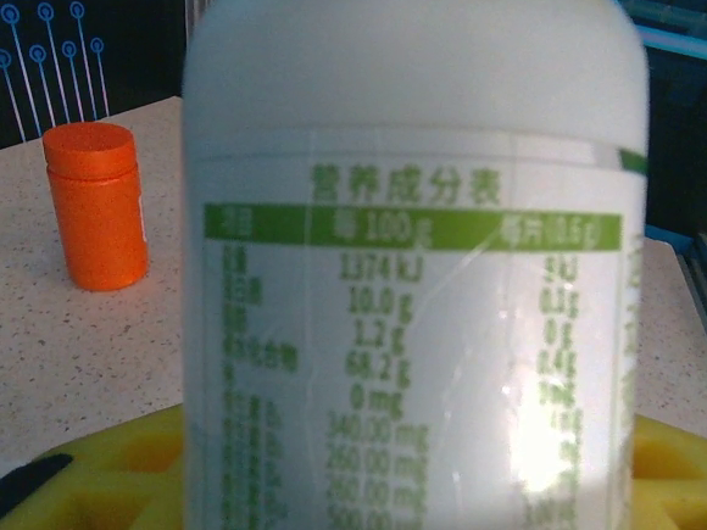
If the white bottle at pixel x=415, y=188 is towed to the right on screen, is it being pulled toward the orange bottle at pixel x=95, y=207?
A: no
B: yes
A: no

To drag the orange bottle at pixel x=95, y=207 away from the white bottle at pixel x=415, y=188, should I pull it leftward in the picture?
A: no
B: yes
B: yes

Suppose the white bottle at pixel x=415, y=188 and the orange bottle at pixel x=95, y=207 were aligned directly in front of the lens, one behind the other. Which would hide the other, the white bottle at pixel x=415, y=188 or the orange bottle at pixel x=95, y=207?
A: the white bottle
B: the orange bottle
A: the white bottle

